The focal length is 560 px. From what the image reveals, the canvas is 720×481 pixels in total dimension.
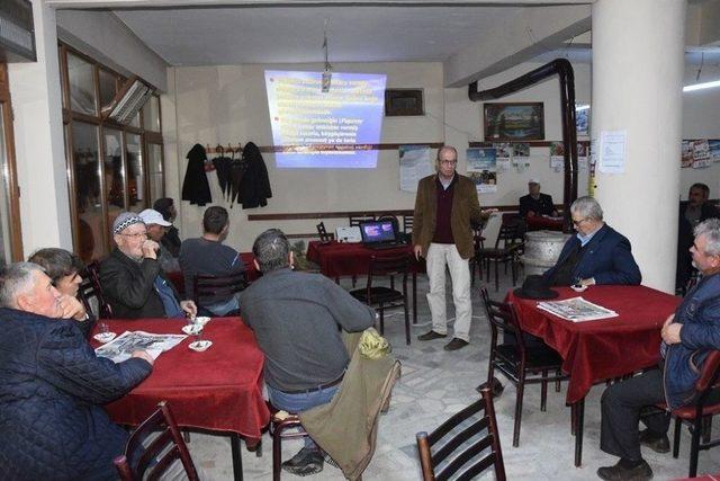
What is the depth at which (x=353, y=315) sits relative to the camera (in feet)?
7.94

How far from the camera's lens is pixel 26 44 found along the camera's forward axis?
3.62 meters

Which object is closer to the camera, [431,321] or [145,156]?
[431,321]

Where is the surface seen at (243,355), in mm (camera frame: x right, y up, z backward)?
(-509, -502, -2439)

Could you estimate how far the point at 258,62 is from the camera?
822 centimetres

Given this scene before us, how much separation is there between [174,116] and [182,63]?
0.78 metres

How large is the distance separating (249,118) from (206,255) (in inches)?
196

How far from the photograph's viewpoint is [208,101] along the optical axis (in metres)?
8.38

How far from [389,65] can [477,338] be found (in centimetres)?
505

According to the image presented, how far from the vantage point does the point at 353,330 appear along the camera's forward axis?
245cm

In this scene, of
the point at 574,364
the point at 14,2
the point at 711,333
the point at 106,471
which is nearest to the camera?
the point at 106,471

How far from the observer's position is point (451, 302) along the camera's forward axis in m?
6.31

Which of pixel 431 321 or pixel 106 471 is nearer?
pixel 106 471

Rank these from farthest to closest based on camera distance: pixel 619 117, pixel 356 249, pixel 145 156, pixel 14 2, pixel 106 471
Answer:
1. pixel 145 156
2. pixel 356 249
3. pixel 619 117
4. pixel 14 2
5. pixel 106 471

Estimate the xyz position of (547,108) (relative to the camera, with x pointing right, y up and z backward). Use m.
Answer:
(3.03, 2.13, -9.02)

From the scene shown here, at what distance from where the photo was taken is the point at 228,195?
847 centimetres

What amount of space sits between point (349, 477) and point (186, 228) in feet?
22.4

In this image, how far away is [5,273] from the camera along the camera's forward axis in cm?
194

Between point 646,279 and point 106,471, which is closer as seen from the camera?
point 106,471

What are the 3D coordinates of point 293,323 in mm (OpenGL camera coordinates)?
(-282, -351, -2350)

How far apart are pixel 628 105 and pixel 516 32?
232cm

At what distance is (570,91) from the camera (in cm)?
625

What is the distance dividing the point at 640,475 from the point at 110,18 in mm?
5897
